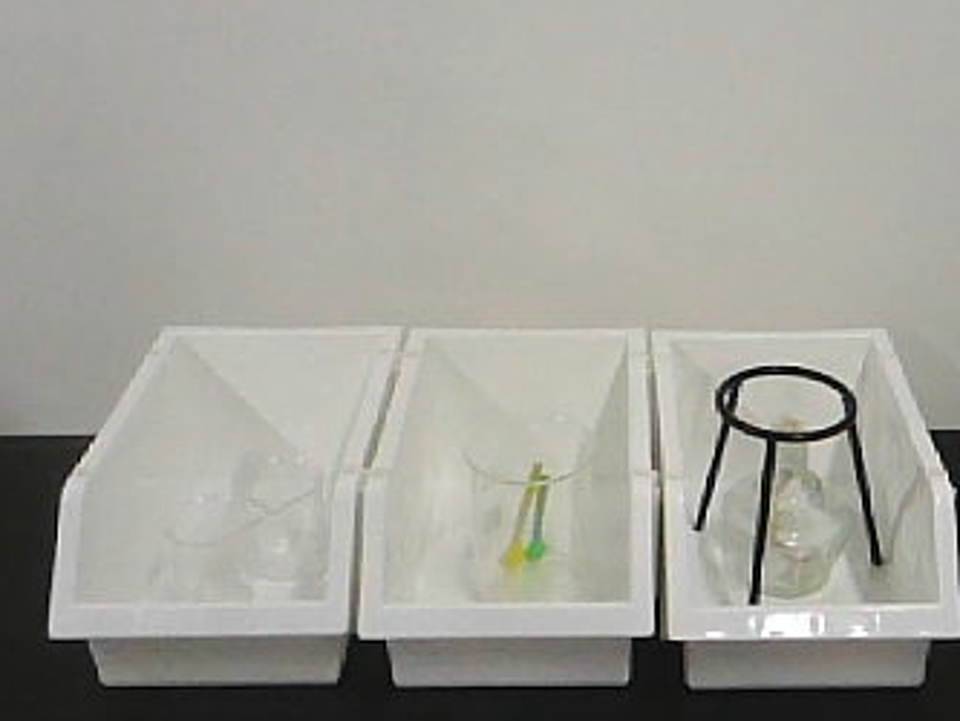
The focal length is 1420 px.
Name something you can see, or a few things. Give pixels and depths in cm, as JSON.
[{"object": "clear beaker in bin", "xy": [523, 543], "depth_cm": 85.9}, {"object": "yellow green stirring sticks", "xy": [529, 543], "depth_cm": 85.8}, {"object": "clear glass dishes", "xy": [263, 537], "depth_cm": 87.7}, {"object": "black wire tripod stand", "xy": [727, 416], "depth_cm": 93.3}, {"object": "clear glass flask", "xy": [800, 506], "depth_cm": 85.0}]
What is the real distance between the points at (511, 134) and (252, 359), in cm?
22.4
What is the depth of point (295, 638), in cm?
75.1
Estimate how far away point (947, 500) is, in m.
0.756
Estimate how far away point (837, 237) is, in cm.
96.3
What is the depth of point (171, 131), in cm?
92.5
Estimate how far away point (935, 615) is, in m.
0.743
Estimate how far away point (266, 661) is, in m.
0.772
